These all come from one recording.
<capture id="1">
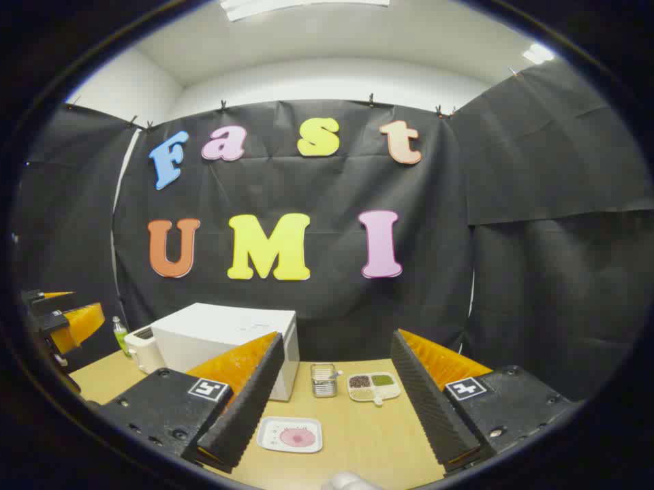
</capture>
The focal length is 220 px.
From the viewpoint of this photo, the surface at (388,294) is 32.9 in away.
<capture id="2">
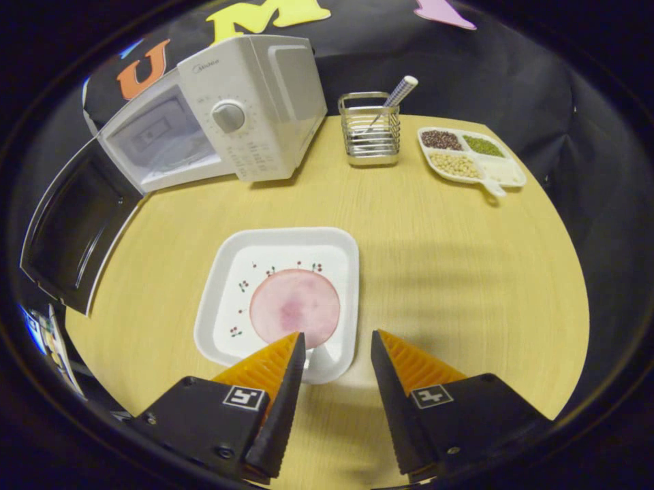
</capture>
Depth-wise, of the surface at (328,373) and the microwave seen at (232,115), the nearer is the surface at (328,373).
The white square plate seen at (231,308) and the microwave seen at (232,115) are 9.0 in apart.
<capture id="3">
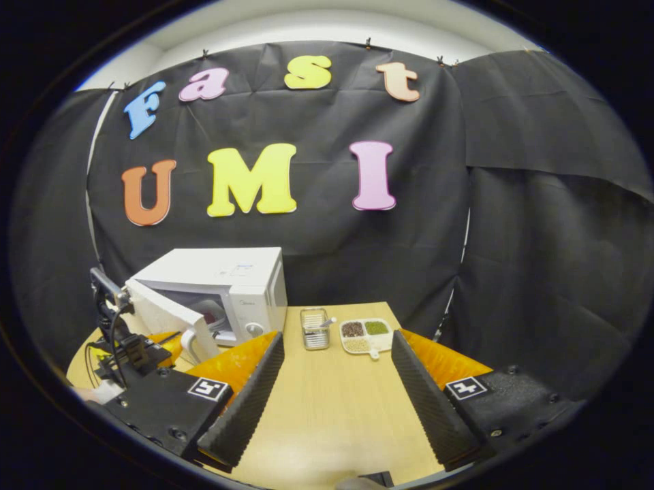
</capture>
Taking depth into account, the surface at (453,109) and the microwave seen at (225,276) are 44.0 in apart.
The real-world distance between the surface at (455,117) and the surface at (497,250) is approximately 25.9 in.
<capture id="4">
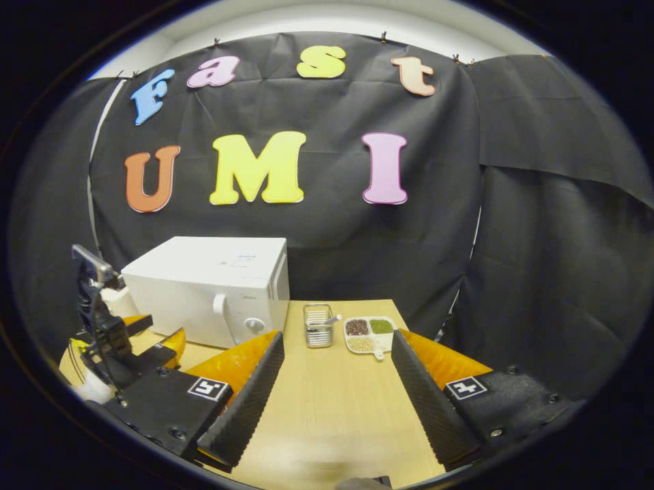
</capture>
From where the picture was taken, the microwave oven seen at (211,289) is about 16.0 in away.
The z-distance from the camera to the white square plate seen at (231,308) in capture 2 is 7.4 in.
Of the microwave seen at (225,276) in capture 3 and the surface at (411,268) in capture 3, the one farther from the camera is the surface at (411,268) in capture 3.
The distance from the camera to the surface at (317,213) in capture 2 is 9.7 in.
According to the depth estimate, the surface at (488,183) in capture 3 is 25.2 in from the camera.
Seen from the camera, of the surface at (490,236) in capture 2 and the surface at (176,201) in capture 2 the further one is the surface at (176,201) in capture 2.
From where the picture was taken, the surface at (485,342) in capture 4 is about 25.3 in away.
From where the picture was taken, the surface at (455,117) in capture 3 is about 25.9 in away.
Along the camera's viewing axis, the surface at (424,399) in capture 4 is 2.6 in out.
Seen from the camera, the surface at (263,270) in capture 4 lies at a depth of 18.4 in.
